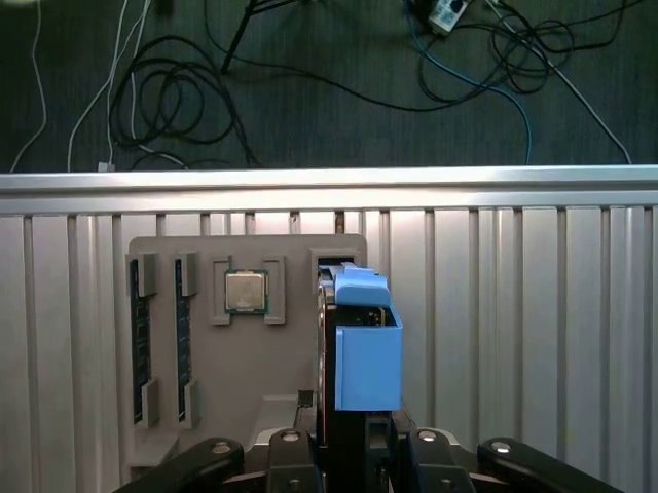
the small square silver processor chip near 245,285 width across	35 mm
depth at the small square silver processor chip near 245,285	342 mm
